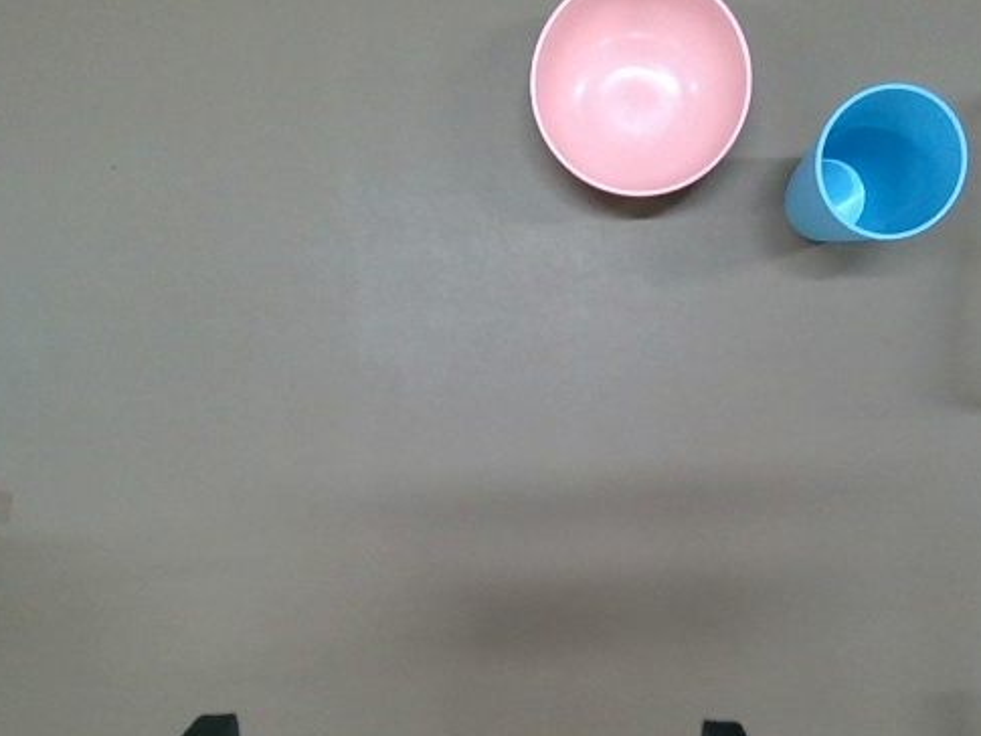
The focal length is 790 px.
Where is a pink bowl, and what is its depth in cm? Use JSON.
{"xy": [642, 73], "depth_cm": 51.2}
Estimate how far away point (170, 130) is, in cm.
53.7
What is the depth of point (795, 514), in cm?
55.8
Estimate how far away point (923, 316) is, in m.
0.540
